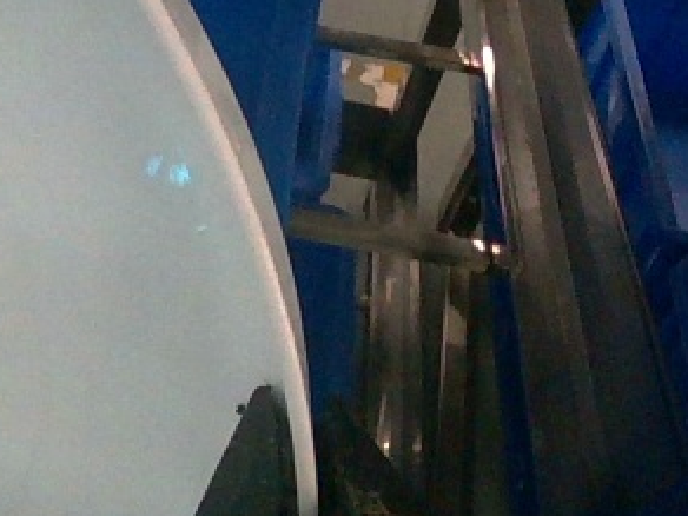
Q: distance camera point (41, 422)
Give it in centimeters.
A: It's 11.5 cm away.
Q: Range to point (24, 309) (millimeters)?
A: Depth: 109 mm.
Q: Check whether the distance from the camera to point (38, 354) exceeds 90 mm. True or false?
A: true
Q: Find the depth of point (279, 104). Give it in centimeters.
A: Close to 37.5 cm.
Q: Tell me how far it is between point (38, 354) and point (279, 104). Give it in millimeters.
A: Roughly 274 mm in a straight line.
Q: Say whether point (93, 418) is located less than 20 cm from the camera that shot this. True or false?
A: true
